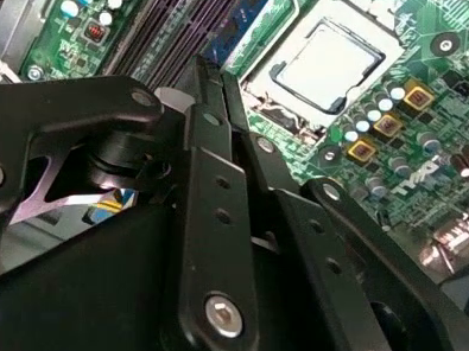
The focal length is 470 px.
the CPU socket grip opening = 48 millimeters.
